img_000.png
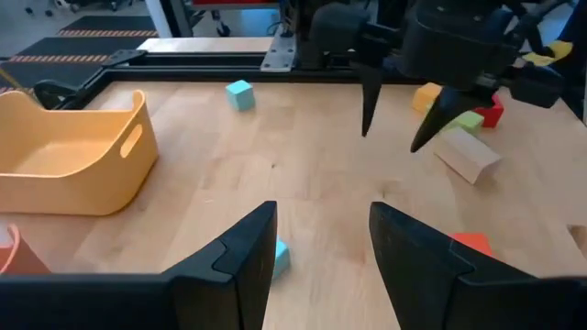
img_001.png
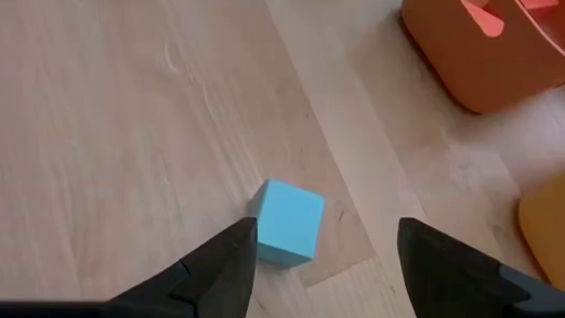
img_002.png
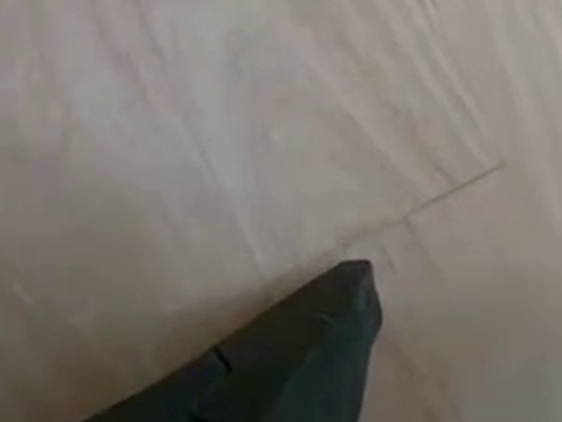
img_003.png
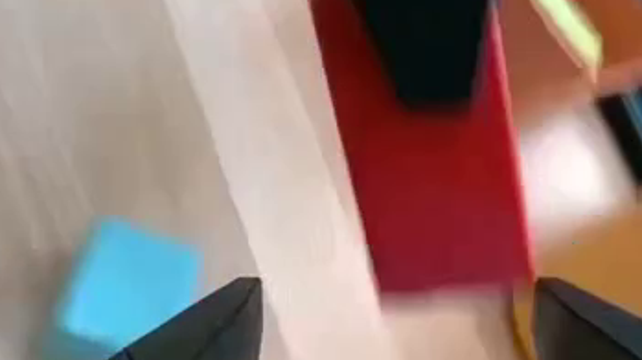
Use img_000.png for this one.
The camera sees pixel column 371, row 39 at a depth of 23.0 centimeters.
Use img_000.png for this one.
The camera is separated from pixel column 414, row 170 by 34.0 centimeters.
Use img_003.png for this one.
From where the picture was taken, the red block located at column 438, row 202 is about 10.4 centimeters away.
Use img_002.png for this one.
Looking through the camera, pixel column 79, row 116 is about 10.5 centimeters away.
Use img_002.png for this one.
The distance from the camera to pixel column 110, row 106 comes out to 10.6 centimeters.
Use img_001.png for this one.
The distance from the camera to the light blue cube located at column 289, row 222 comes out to 15.5 centimeters.
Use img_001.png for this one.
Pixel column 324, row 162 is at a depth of 20.8 centimeters.
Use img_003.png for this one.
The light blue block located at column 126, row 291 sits 14.6 centimeters from the camera.
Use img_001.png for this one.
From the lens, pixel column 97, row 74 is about 18.6 centimeters away.
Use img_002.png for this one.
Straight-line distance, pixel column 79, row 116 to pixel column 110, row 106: 0.4 centimeters.
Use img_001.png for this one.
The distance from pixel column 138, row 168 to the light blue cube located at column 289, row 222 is 7.9 centimeters.
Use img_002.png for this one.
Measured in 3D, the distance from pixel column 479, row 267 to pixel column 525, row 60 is 4.0 centimeters.
